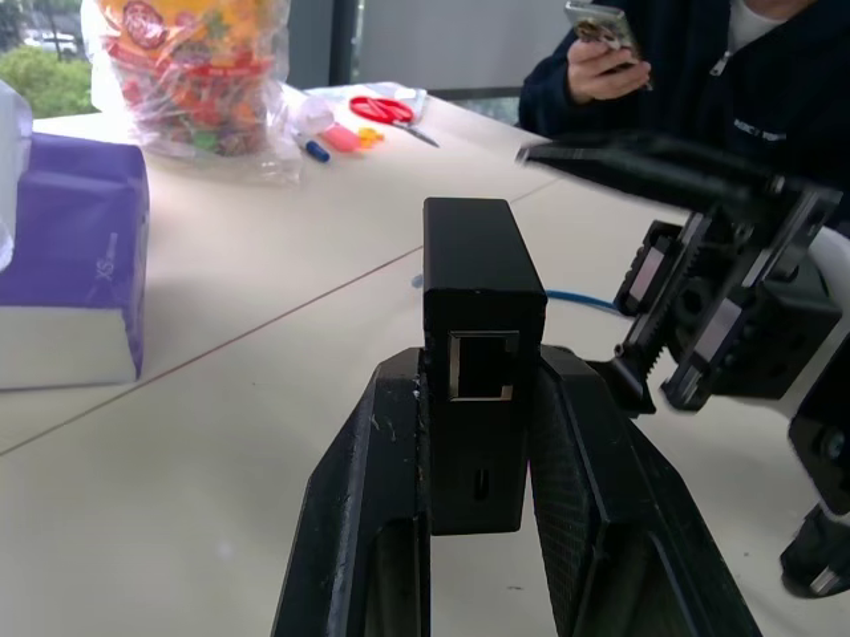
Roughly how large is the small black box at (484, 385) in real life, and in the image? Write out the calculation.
Real size ≈ 7.1 cm
Edges: (484, 199), (484, 531)
Size in the image = 531 - 199 = 332 px
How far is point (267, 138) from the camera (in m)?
0.449
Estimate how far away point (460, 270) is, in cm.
8.9
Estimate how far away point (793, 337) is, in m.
0.131
